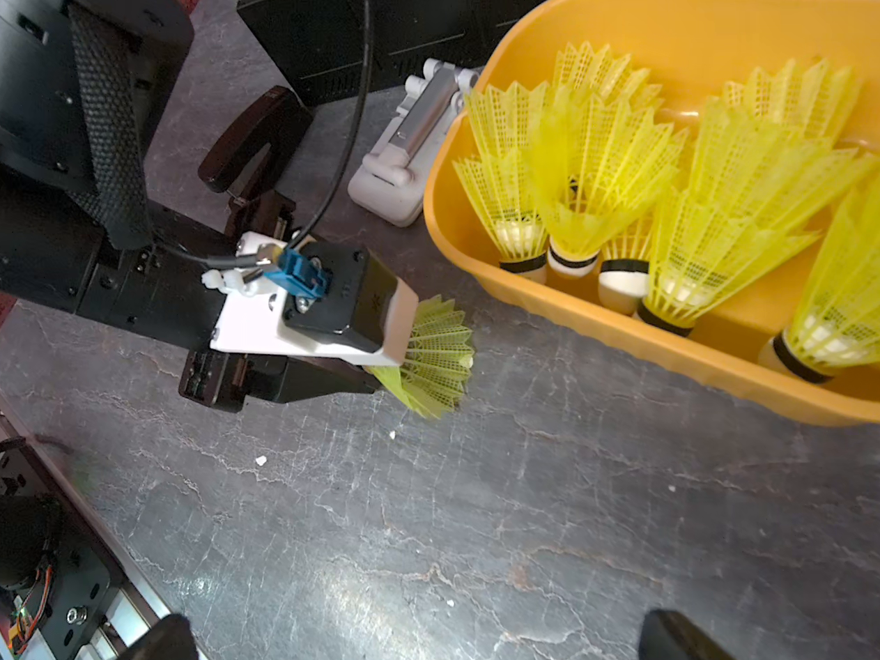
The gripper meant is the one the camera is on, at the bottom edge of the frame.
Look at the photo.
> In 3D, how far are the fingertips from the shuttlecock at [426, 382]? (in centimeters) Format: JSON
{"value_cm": 17}
